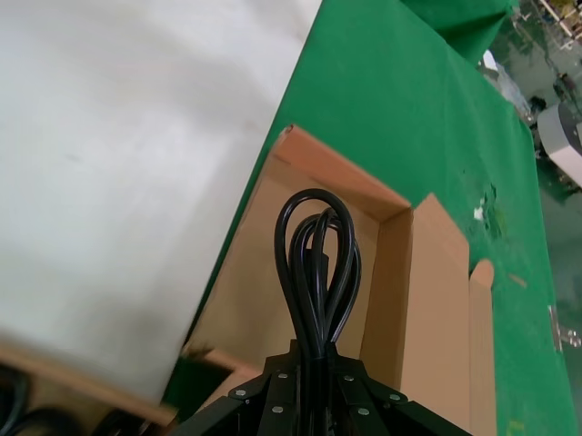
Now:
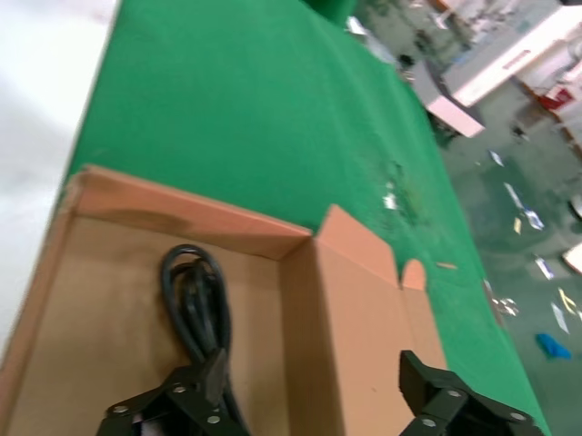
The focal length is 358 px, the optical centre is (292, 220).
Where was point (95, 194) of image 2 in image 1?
[289, 143]
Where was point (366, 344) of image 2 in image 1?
[431, 291]
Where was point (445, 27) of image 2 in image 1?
out of view
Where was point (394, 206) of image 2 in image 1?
[481, 218]
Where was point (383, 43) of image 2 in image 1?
[515, 81]
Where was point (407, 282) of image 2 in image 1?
[475, 275]
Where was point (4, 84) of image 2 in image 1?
[247, 71]
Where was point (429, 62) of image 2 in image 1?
[565, 109]
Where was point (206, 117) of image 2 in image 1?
[352, 114]
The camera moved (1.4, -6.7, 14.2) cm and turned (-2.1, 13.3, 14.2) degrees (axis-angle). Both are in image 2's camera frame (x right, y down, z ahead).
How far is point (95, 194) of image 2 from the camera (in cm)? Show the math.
Same point in image 1: (289, 143)
Lens distortion: small
Without the rotation = (289, 143) rotated by (2.1, -13.3, -14.2) degrees = (183, 140)
Disparity in x = 183 - 95 = 88 px
Pixels from centre = 183 - 292 = -109 px
Depth = (focal length * move right - pixels from centre * move ahead) / disparity = (358 * 1.4 - (-109) * 14.2) / 88 = (501.2 - (-1547.8)) / 88 = 2049 / 88 = 23.3 cm
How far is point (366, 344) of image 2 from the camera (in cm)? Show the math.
Same point in image 1: (431, 291)
Lens distortion: small
Without the rotation = (431, 291) rotated by (2.1, -13.3, -14.2) degrees = (353, 250)
Disparity in y = 250 - 344 = -94 px
Pixels from centre = 250 - 220 = 30 px
Depth = (focal length * move down - pixels from centre * move ahead) / disparity = (358 * (-6.7) - 30 * 14.2) / (-94) = (-2398.6 - 426) / (-94) = -2824.6 / (-94) = 30.0 cm
